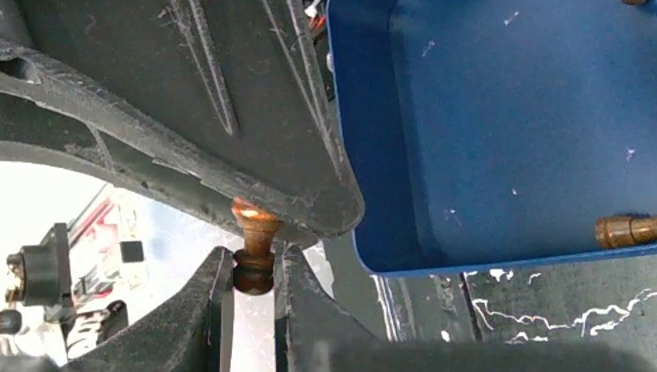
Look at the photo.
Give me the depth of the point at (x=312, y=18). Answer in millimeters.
447
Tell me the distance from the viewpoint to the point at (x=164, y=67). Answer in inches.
5
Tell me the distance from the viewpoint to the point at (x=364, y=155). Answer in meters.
0.36
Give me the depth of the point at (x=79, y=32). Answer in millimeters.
122
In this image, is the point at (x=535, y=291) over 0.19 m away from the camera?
yes
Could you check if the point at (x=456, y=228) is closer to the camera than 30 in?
yes
